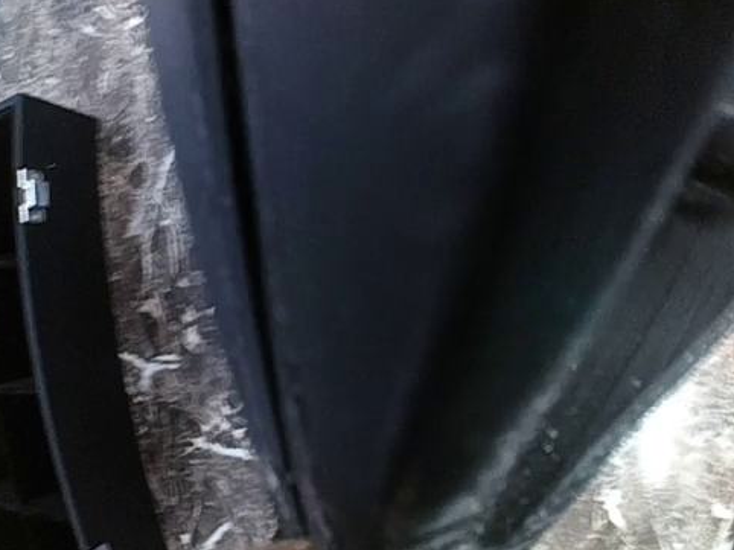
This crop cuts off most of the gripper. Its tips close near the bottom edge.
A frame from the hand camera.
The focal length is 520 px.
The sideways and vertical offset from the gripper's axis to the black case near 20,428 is 25.5 cm left and 13.7 cm down.
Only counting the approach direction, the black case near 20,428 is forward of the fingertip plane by 15.6 cm.
